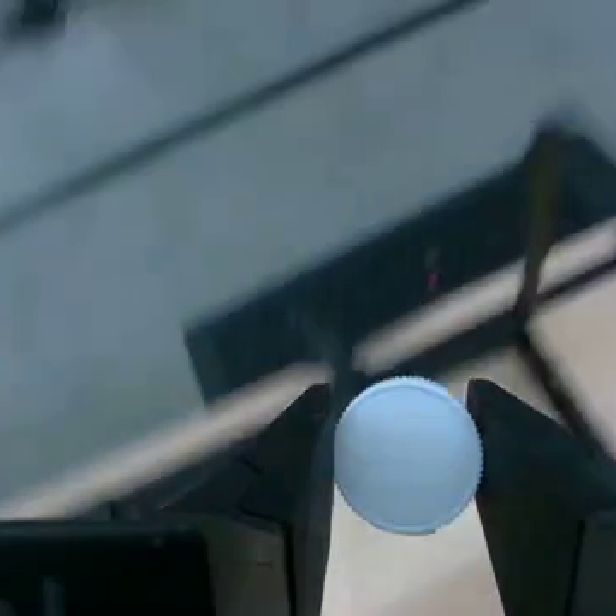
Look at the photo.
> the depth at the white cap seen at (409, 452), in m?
It's 0.09m away.
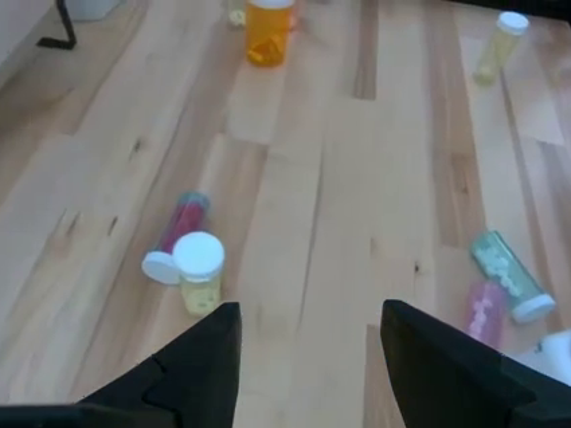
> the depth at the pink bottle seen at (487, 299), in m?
It's 0.29m away.
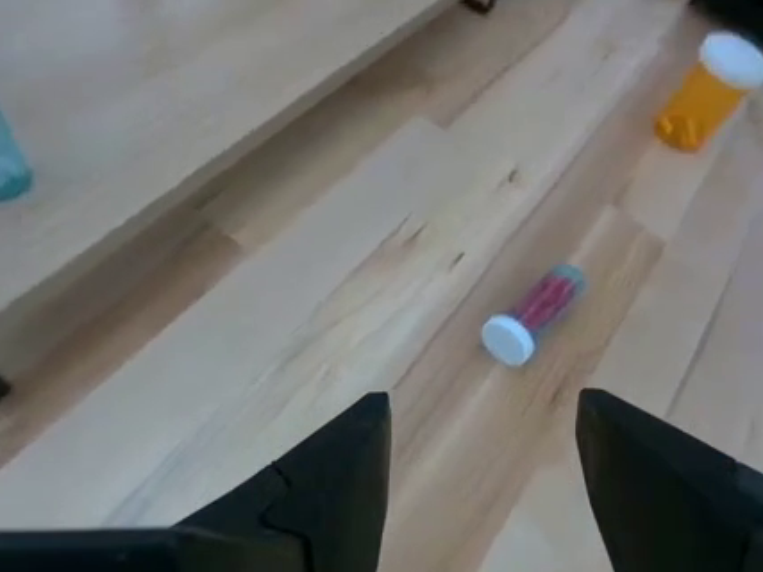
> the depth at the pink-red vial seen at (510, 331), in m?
It's 0.28m away.
